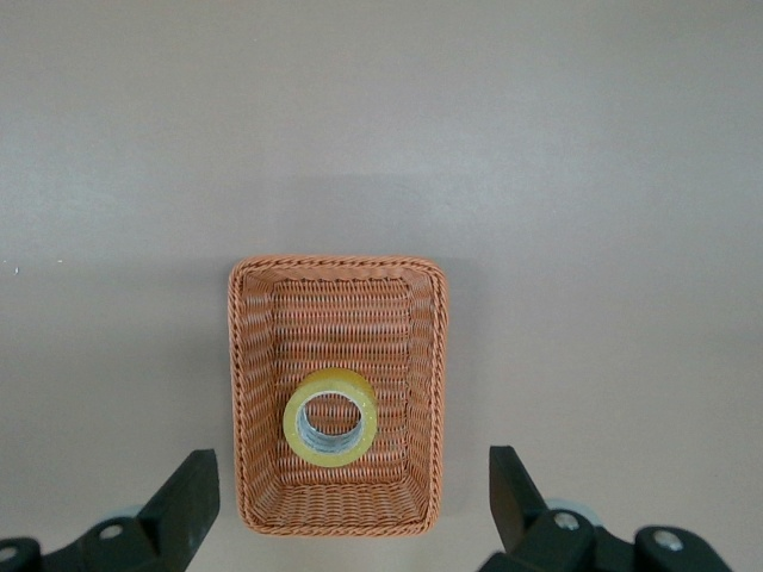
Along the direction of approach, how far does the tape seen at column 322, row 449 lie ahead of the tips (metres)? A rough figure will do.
Approx. 0.38 metres.
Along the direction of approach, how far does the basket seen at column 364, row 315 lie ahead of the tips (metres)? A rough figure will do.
Approx. 0.41 metres.
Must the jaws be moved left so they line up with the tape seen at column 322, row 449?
Yes.
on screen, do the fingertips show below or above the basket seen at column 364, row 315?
Below.
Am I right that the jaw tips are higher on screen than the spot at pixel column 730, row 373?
No.
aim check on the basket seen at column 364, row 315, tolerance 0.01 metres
No.
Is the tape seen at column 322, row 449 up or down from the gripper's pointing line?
Down.
